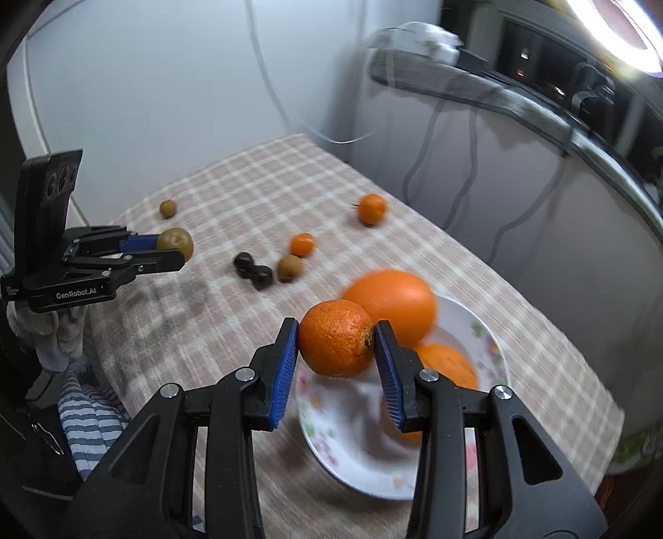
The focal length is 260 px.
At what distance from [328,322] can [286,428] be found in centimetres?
12.7

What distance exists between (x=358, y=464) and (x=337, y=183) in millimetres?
351

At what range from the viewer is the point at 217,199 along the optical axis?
1.117 ft

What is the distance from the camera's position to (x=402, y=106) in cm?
44.3

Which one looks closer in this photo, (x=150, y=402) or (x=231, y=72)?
(x=150, y=402)

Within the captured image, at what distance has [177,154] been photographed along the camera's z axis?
35.2cm

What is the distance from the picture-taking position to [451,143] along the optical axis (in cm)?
40.9

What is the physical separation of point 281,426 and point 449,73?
541 mm

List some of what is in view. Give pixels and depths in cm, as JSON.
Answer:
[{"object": "rough-skinned mandarin", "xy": [336, 338], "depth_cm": 10.6}, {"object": "plate", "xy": [493, 344], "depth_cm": 18.7}]

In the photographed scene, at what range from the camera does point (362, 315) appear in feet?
0.388

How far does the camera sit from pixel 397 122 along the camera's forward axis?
477mm

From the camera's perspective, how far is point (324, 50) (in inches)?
15.09

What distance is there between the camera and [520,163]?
318 millimetres

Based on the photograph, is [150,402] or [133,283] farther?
[133,283]

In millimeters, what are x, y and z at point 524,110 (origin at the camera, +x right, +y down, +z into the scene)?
(292, -230, 255)

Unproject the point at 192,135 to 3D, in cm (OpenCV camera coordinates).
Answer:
(-24.1, -21.5, 34.9)

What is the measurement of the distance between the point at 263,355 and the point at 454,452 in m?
0.074

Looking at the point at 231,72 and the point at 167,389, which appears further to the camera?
the point at 231,72
